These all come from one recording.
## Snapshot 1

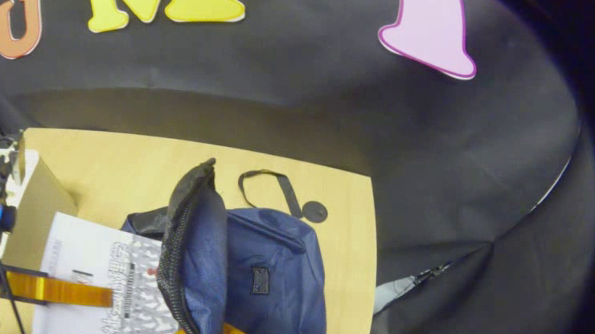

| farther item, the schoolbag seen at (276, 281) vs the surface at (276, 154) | The surface at (276, 154) |
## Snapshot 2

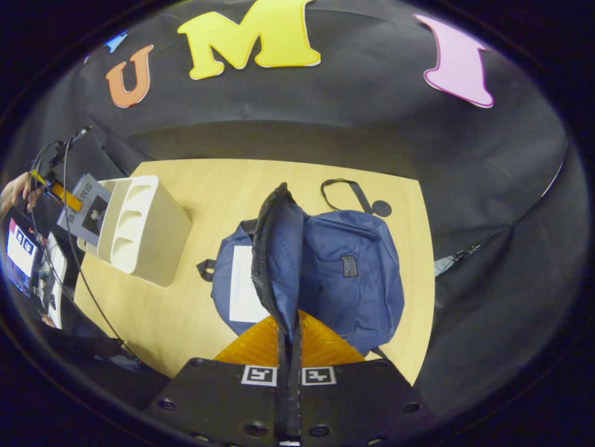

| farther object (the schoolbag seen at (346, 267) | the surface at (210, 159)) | The surface at (210, 159) |
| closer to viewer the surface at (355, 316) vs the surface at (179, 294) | The surface at (355, 316) |
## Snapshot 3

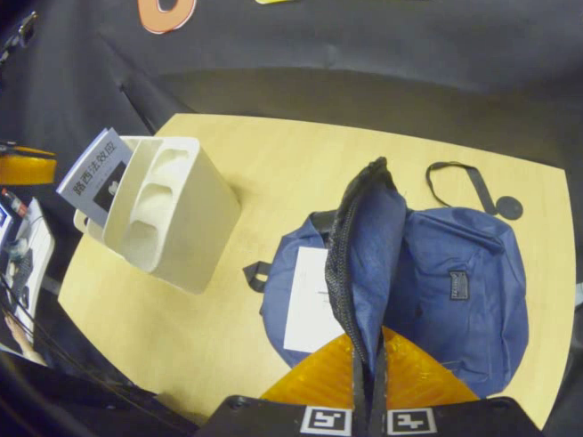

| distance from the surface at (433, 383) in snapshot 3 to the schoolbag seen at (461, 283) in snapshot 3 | 34.7 cm |
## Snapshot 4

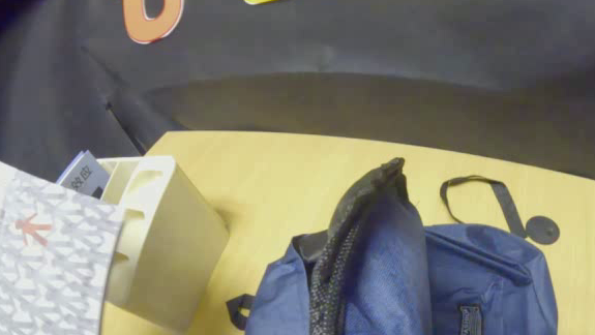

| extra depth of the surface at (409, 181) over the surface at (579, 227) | 17.9 cm |
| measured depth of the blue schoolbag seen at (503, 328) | 29.6 cm |
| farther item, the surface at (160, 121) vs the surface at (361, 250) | The surface at (160, 121) |
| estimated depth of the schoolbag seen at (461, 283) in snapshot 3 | 36.5 cm |
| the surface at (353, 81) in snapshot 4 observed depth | 56.5 cm |
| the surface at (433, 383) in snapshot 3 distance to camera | 8.1 cm |
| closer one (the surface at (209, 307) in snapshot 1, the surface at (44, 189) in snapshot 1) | The surface at (209, 307) in snapshot 1 |
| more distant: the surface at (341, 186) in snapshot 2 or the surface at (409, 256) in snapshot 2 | The surface at (341, 186) in snapshot 2 |
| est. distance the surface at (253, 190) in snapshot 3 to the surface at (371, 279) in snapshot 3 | 52.5 cm |
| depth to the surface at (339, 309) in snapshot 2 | 36.1 cm |
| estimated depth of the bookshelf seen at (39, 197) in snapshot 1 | 29.7 cm |
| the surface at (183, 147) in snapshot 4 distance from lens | 94.9 cm |
